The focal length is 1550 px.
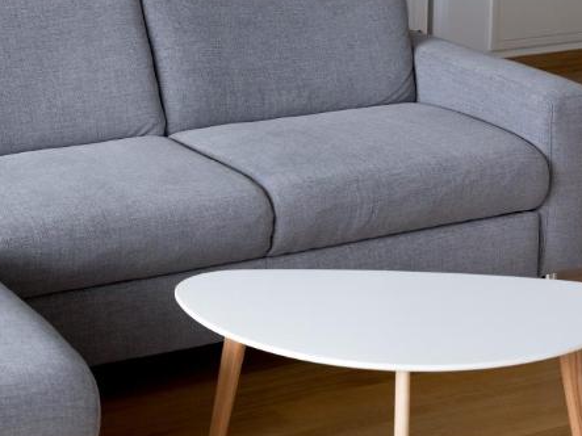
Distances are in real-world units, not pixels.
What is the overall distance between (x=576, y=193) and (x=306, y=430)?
0.94m

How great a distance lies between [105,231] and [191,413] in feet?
1.36

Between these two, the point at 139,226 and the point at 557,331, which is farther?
the point at 139,226

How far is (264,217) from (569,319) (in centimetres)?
78

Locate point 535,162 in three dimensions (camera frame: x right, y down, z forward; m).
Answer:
(0.54, -0.12, 3.46)

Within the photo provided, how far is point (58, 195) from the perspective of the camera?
3022mm

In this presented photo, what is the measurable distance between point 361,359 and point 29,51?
1.42 metres

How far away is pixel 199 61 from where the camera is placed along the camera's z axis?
3.62 metres

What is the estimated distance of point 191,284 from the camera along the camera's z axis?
2701 millimetres

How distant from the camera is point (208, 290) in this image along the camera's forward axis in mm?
2663

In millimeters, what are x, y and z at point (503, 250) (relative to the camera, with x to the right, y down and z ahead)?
(480, 72, 3508)

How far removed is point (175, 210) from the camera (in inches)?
120

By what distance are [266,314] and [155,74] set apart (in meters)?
1.21

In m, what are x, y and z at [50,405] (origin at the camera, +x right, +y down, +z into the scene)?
(-0.35, 0.27, 2.28)

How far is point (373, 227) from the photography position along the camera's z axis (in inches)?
129

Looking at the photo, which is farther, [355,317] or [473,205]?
[473,205]

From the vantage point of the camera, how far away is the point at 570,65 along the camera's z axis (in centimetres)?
601

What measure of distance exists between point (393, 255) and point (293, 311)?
818 mm

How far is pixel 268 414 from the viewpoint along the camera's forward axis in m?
3.10

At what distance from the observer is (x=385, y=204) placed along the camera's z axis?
3265mm
